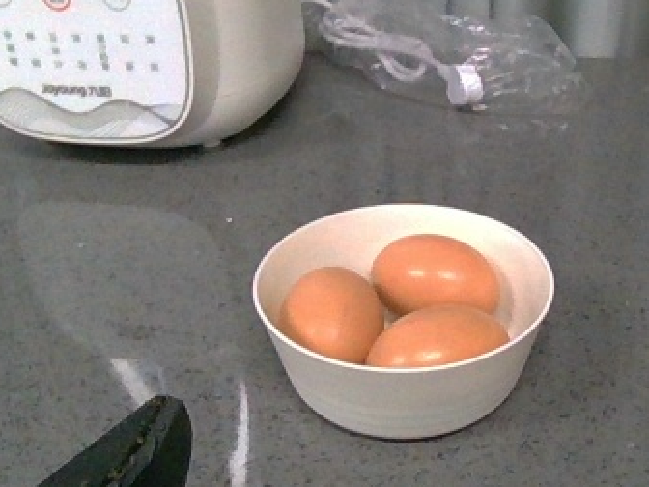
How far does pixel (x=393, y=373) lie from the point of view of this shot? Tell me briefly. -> Depth: 256 mm.
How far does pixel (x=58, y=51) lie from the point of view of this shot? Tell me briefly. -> Depth: 477 mm.
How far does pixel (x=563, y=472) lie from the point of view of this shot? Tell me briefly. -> Depth: 268 mm.
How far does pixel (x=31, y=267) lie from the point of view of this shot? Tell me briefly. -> Depth: 420 mm.
